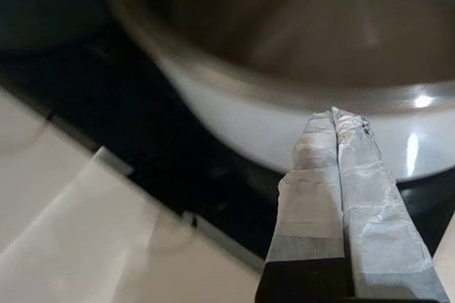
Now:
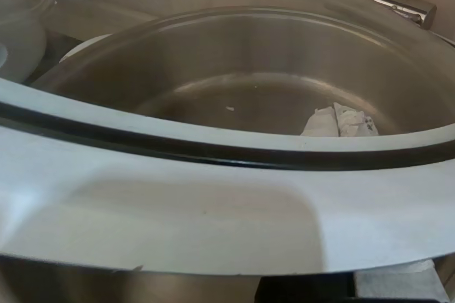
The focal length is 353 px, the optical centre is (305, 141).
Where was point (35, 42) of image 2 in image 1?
out of view
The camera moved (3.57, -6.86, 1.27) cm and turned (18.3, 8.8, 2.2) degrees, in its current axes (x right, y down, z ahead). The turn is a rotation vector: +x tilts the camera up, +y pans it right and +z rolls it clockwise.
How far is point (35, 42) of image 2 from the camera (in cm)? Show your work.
Same point in image 1: out of view, so can't triangulate
Depth ~ 44.7 cm
